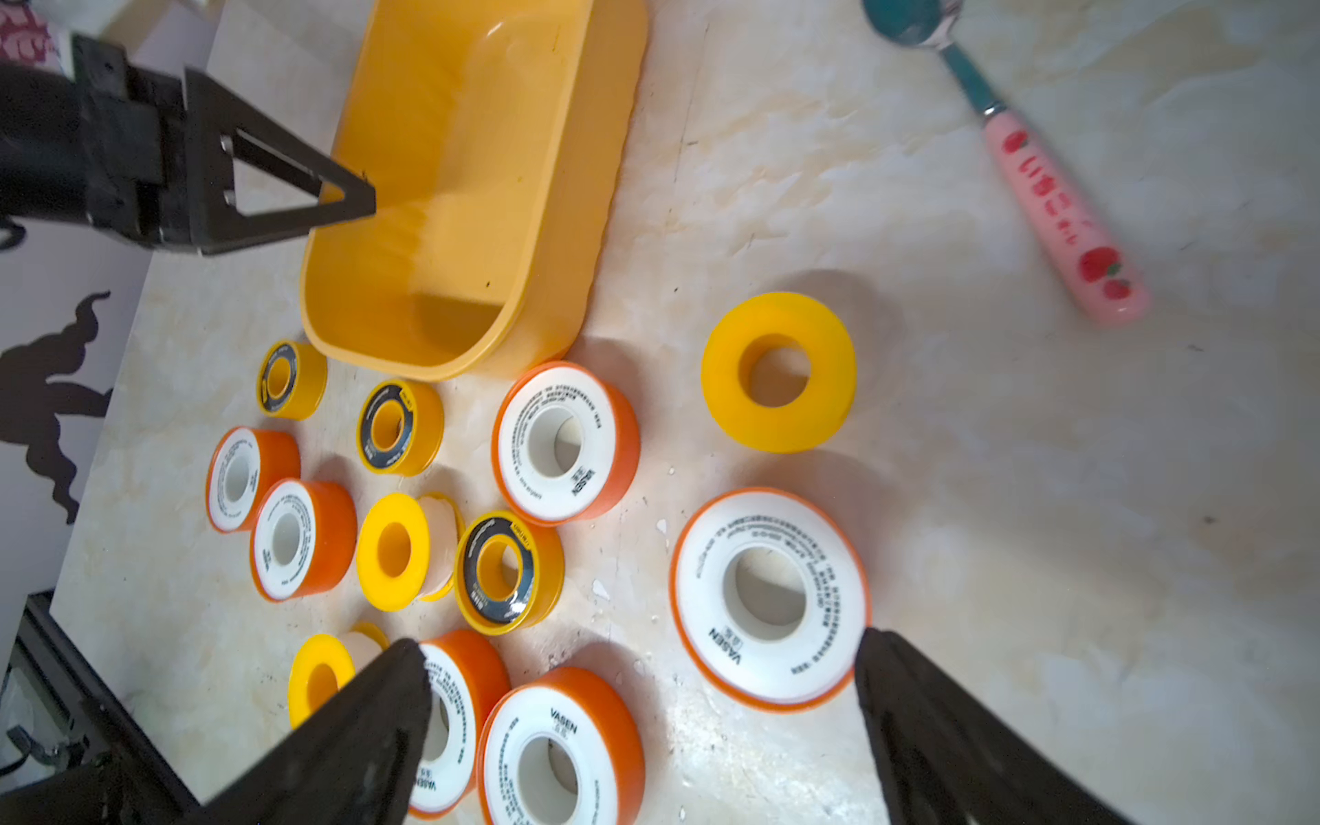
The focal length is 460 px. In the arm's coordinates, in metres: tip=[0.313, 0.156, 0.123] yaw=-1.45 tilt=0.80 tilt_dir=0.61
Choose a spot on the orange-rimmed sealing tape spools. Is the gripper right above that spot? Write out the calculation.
Orange-rimmed sealing tape spools: at (768, 601)
Where the gripper would land: (762, 589)
Offset right in the picture ≈ 0.002 m
Offset up in the picture ≈ -0.004 m
Picture right, in the arm's axes = (cos(yaw), sin(yaw)) = (cos(-1.45), sin(-1.45)) = (0.121, -0.993)
Picture up, in the arm's axes = (-sin(yaw), cos(yaw)) = (0.993, 0.121)
Move = offset right * picture right + offset up * picture up = 0.002 * (0.121, -0.993) + (-0.004) * (0.993, 0.121) = (-0.004, -0.002) m
New position = tip + move = (0.313, 0.156) + (-0.004, -0.002) = (0.309, 0.154) m
Distance to move = sqrt((-0.004)^2 + (-0.002)^2) = 0.004 m
Lined up (within 0.02 m)? 0.004 < 0.02, so yes
